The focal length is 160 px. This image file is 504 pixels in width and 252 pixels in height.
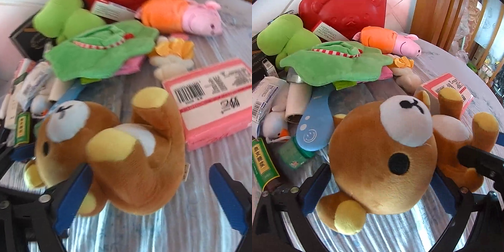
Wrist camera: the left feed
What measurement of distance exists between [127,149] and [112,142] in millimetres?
10

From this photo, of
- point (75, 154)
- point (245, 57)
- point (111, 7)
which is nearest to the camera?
point (75, 154)

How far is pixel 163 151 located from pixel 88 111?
7.8cm

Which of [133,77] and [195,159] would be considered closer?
[195,159]

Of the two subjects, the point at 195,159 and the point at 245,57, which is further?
the point at 245,57

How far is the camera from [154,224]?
15.6 cm

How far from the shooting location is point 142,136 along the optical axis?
0.134 meters

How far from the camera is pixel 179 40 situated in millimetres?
229

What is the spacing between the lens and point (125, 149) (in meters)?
0.095

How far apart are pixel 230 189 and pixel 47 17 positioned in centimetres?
45.1

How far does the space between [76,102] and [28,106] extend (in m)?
0.225

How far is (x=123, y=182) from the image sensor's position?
100mm

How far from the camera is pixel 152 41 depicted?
24.2 cm

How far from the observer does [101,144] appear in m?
0.100

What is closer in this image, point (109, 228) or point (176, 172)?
point (176, 172)

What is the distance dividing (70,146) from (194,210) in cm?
14.2

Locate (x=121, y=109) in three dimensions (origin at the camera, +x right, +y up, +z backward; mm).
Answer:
(-7, 27, -256)

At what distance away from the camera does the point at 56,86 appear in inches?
11.66

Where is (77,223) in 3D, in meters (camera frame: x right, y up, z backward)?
(-0.072, -0.134, -0.189)

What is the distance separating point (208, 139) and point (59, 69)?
0.825 ft

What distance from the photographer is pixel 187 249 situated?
12.8cm

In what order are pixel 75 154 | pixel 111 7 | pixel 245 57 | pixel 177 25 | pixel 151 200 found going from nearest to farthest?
pixel 151 200 → pixel 75 154 → pixel 245 57 → pixel 177 25 → pixel 111 7

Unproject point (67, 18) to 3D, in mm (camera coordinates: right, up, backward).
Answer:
(-153, 252, -311)
